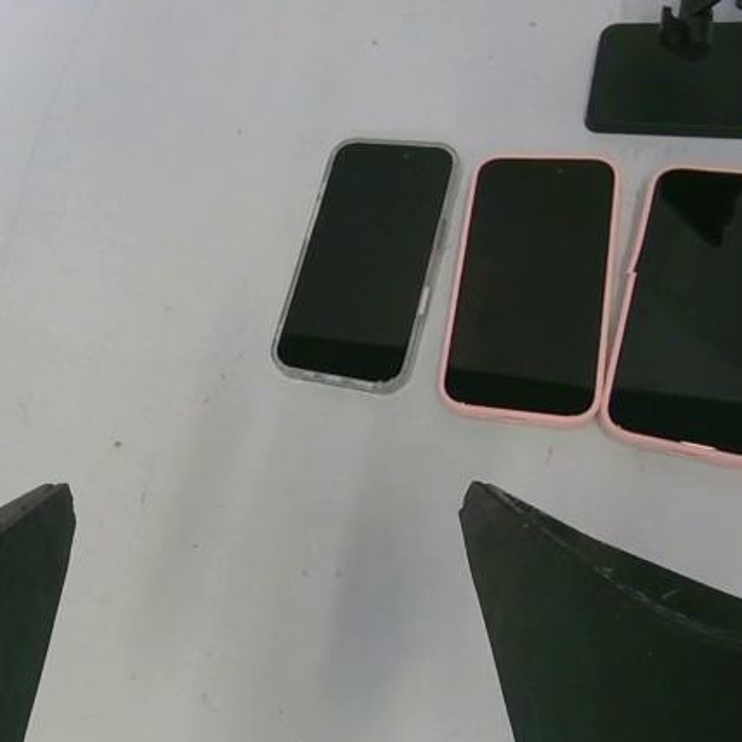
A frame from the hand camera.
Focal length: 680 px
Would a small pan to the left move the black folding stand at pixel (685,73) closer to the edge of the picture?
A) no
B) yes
B) yes
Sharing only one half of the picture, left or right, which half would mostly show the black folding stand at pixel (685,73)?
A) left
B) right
B) right
